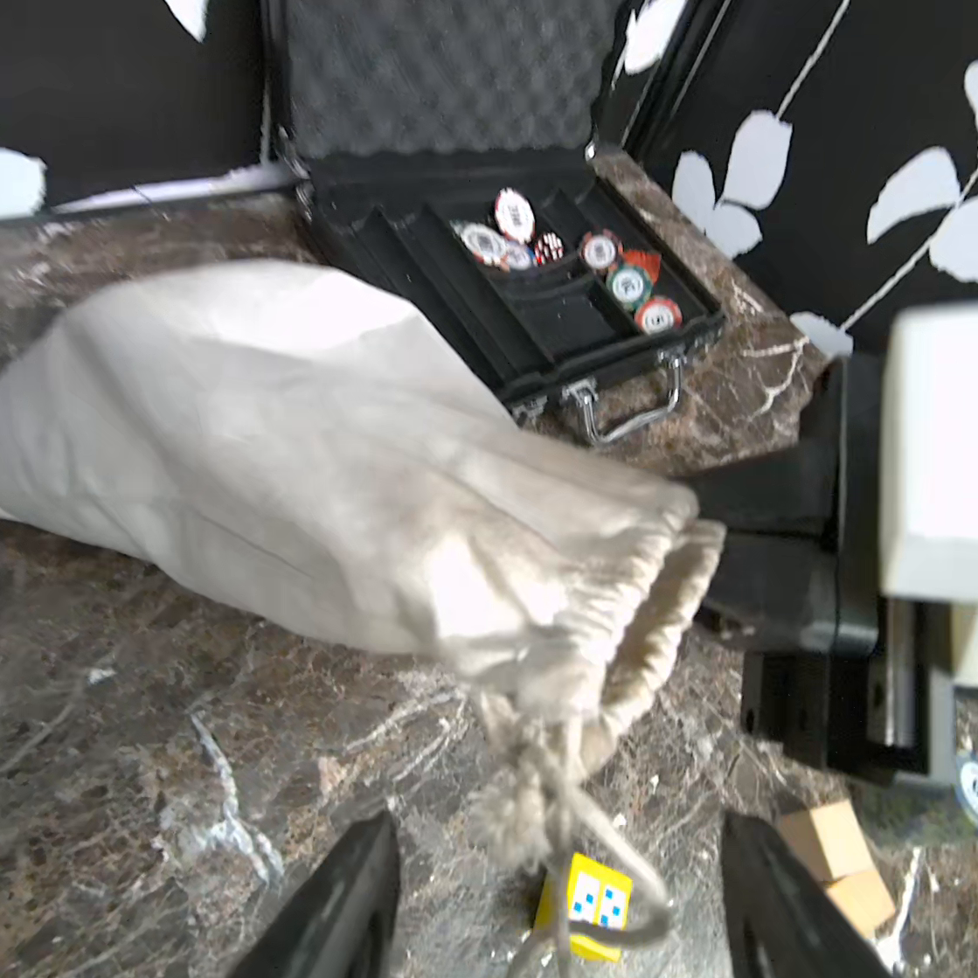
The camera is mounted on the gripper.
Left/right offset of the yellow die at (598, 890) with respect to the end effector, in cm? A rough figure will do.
right by 2 centimeters

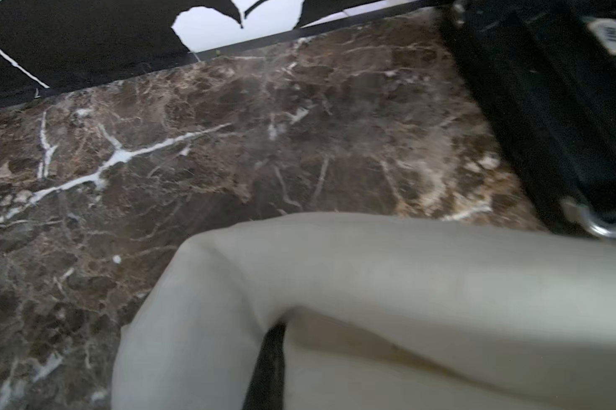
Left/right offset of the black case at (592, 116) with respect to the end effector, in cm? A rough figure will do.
right by 23 centimeters

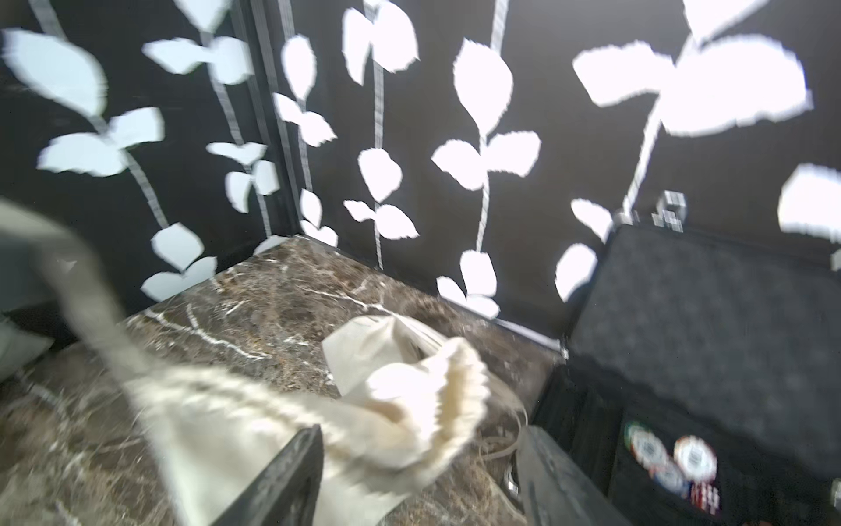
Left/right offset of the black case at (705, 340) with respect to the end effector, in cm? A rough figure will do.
right by 34 centimeters

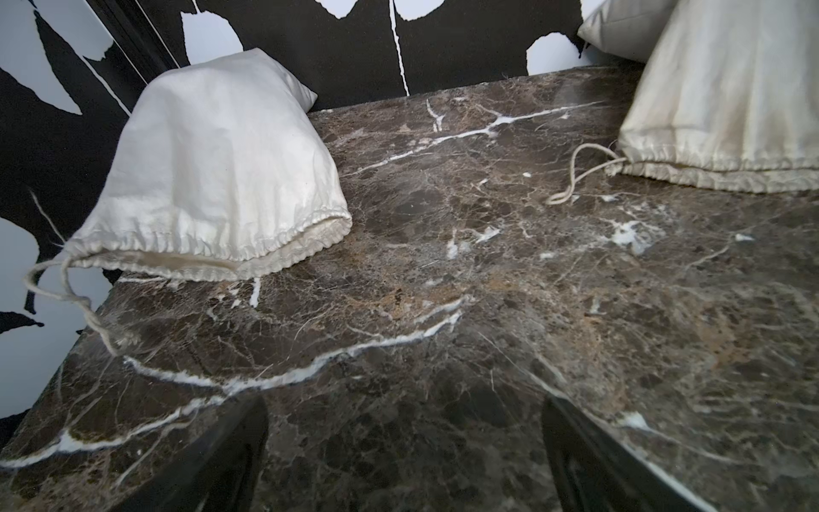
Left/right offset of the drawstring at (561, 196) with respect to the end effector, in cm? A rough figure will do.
right by 13 centimeters

